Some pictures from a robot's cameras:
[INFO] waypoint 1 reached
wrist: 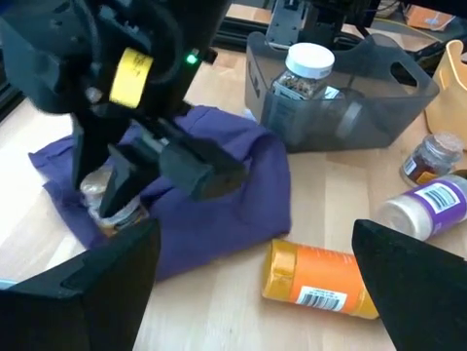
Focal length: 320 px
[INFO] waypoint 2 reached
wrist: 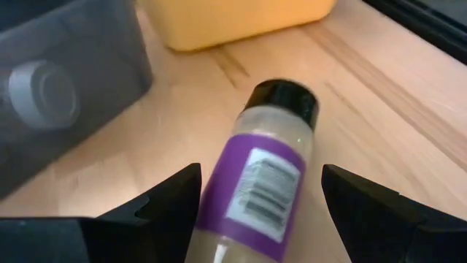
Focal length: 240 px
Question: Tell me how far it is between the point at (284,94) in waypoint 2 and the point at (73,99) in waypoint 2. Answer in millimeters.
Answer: 134 millimetres

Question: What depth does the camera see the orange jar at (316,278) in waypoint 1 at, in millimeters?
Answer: 236 millimetres

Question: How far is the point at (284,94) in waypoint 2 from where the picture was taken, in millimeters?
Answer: 126 millimetres

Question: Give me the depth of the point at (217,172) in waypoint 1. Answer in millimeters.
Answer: 172 millimetres

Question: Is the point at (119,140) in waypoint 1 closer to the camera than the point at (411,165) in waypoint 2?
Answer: No

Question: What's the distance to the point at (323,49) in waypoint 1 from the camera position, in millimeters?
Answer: 317 millimetres

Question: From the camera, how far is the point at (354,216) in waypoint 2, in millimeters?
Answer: 80 millimetres

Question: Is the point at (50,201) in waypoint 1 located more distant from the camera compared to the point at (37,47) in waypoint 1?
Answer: Yes

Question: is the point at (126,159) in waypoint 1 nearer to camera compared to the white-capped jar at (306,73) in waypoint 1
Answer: Yes

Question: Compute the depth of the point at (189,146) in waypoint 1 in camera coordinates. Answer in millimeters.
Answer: 180 millimetres

